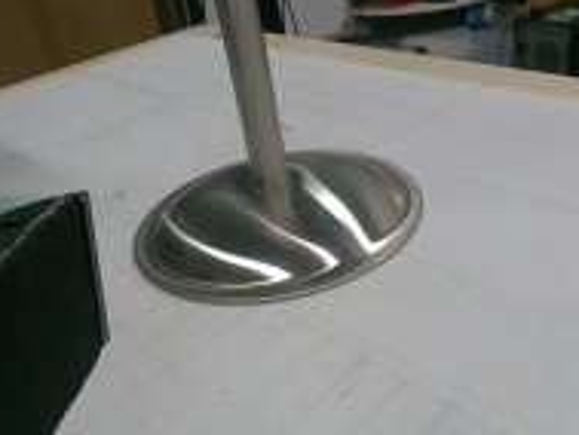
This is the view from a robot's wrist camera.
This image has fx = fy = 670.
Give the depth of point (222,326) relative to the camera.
27.3cm
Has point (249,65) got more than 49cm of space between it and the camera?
No
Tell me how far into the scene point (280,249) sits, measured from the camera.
30.5cm
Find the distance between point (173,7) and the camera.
216.0cm
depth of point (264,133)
31.9cm
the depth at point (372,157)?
37.6cm
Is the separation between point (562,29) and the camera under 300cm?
Yes
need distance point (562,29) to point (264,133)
134.5cm
